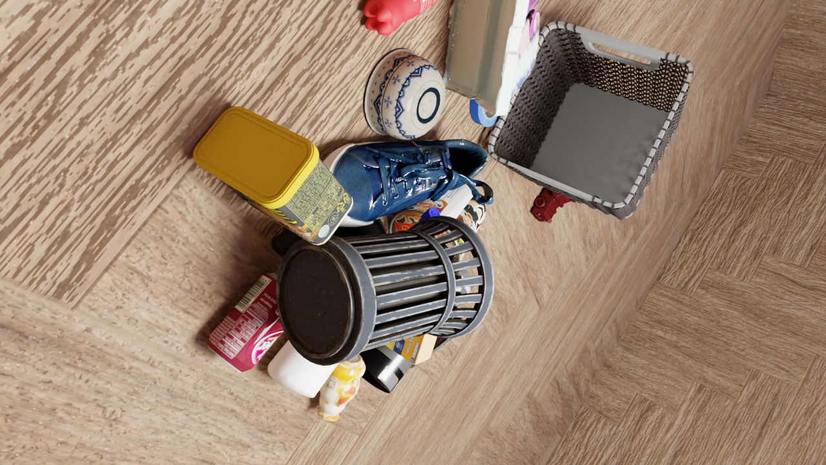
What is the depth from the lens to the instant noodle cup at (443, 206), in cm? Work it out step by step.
Opposite edges: (391, 217), (485, 216)
Actual size parallel to the image plane ≈ 14.6 cm
Size in the image = √((485 − 391)² + (217 − 216)²) = 94 px
Focal length ≈ 590 px
Distance = focal length × actual size ÷ size in the image = 590 × 14.6 ÷ 94 = 91.6 cm
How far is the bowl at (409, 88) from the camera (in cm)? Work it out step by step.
Opposite edges: (404, 48), (404, 139)
Actual size parallel to the image plane ≈ 11.8 cm
Size in the image = 139 − 48 = 91 px
Distance = focal length × actual size ÷ size in the image = 590 × 11.8 ÷ 91 = 76.5 cm
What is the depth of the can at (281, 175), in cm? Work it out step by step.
Opposite edges: (210, 126), (346, 216)
Actual size parallel to the image plane ≈ 16.4 cm
Size in the image = √((346 − 210)² + (216 − 126)²) = 163 px
Distance = focal length × actual size ÷ size in the image = 590 × 16.4 ÷ 163 = 59.4 cm
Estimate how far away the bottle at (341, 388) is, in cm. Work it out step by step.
Opposite edges: (361, 357), (321, 417)
Actual size parallel to the image plane ≈ 11.2 cm
Size in the image = √((361 − 321)² + (417 − 357)²) = 72 px
Distance = focal length × actual size ÷ size in the image = 590 × 11.2 ÷ 72 = 91.8 cm
